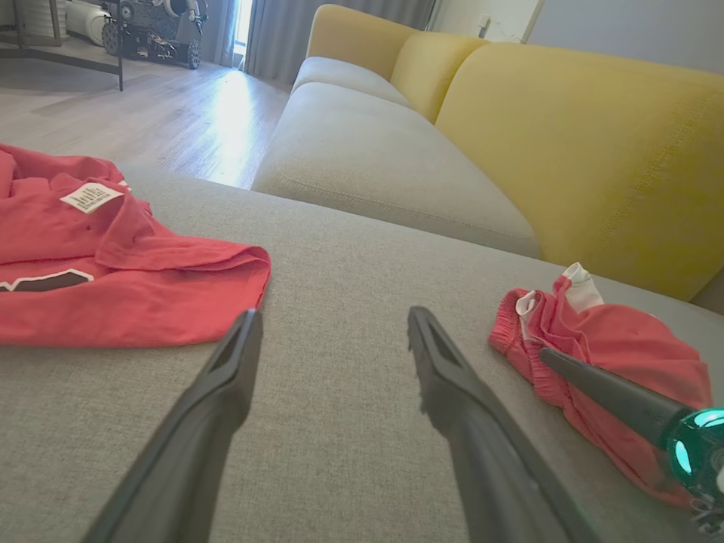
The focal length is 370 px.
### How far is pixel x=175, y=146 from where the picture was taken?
It's roughly 1.470 meters from the lens.

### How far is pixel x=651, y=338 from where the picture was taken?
It's roughly 0.281 meters from the lens.

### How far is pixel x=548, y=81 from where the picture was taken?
It's roughly 0.924 meters from the lens.

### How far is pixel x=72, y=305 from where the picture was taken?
It's roughly 0.188 meters from the lens.

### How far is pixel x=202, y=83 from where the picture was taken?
It's roughly 2.516 meters from the lens.

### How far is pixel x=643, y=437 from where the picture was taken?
It's roughly 0.208 meters from the lens.

